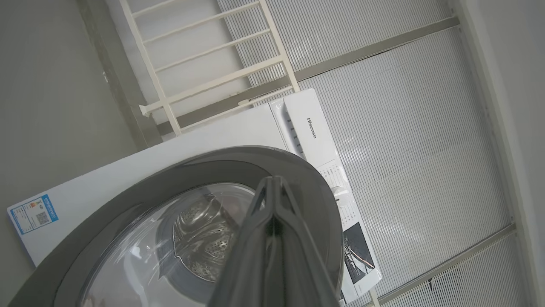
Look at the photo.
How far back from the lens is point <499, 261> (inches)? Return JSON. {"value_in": 66.9}
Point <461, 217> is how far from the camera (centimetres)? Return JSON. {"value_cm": 164.4}
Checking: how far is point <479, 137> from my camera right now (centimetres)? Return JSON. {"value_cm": 157.5}
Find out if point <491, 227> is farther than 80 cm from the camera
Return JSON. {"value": true}
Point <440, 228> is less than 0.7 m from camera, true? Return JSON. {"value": false}
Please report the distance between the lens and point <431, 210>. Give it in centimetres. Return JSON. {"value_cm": 158.9}
